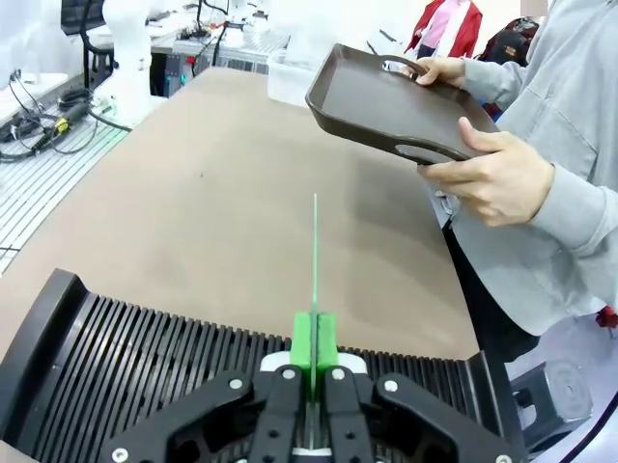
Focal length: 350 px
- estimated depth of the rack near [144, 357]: 267 millimeters.
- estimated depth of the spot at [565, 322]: 1788 millimeters.
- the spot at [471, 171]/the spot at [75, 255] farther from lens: The spot at [75, 255].
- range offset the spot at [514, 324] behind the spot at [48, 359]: 244 millimeters.
